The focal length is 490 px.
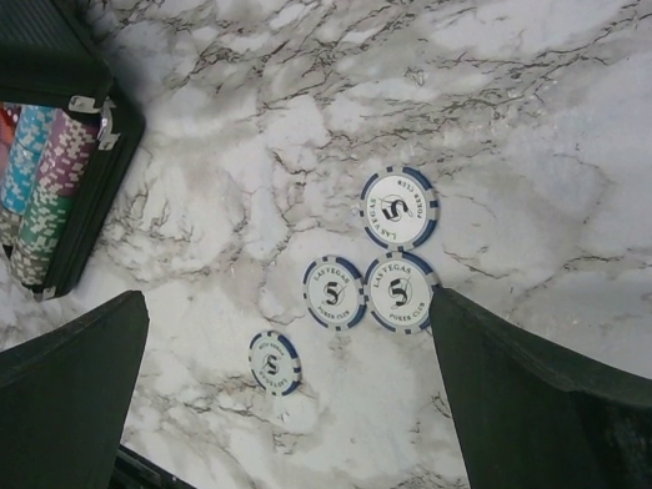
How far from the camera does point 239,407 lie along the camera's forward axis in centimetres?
32.4

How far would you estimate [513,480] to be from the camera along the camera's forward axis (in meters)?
0.09

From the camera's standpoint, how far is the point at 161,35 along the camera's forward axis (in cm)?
32.0

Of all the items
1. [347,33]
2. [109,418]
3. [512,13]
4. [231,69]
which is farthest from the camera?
[231,69]

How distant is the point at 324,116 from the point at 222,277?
0.13 meters

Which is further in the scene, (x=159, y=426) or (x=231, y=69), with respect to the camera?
(x=159, y=426)

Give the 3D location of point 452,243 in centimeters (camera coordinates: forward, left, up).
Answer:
(21.9, -5.6, 0.0)

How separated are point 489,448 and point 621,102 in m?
0.14

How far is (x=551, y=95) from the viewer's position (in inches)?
7.36

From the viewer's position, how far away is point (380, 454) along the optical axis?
260 millimetres

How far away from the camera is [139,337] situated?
13.8 cm

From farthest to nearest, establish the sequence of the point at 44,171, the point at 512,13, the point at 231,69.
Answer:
1. the point at 44,171
2. the point at 231,69
3. the point at 512,13

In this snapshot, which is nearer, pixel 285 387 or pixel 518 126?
pixel 518 126

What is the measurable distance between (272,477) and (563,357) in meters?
0.27

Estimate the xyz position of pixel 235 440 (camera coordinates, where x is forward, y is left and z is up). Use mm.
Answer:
(332, 62, -133)

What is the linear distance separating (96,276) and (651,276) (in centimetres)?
39.4

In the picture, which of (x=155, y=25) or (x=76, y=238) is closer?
(x=155, y=25)

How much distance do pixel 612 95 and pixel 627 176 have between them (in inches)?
1.15

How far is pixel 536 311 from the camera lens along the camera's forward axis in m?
0.20

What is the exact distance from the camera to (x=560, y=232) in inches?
7.56

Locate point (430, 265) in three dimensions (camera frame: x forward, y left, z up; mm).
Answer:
(227, -48, -9)

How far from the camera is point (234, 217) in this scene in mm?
301

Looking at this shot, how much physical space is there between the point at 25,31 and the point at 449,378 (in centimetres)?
28.5
